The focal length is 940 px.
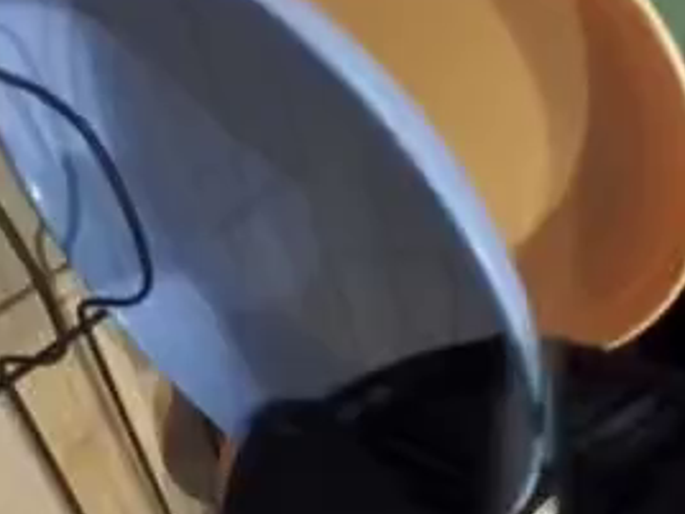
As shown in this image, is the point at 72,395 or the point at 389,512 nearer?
the point at 389,512

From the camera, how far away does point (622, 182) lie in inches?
9.86

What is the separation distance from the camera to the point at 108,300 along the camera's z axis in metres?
0.27

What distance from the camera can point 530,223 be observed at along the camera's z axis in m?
0.28

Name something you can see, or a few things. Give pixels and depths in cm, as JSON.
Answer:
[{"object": "orange bowl", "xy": [484, 70], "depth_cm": 26.0}, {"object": "light-blue plate", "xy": [254, 172], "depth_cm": 22.6}]

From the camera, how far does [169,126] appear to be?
9.18 inches

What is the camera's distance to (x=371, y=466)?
14.7 cm

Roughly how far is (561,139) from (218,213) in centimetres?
9.7

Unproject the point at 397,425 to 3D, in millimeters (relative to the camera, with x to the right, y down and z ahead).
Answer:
(10, 30, 164)

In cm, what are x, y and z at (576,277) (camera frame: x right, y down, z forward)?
(7.1, 0.6, 27.9)

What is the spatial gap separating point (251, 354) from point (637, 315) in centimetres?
10.9

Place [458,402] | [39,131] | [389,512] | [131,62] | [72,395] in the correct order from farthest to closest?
[72,395]
[39,131]
[131,62]
[458,402]
[389,512]

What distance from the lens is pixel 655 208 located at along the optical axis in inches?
9.51

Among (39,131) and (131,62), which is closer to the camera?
(131,62)

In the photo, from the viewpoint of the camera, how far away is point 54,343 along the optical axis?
31.2cm

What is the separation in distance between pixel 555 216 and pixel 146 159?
0.12m

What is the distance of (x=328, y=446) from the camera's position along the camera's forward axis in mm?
155

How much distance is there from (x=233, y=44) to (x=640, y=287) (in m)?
0.13
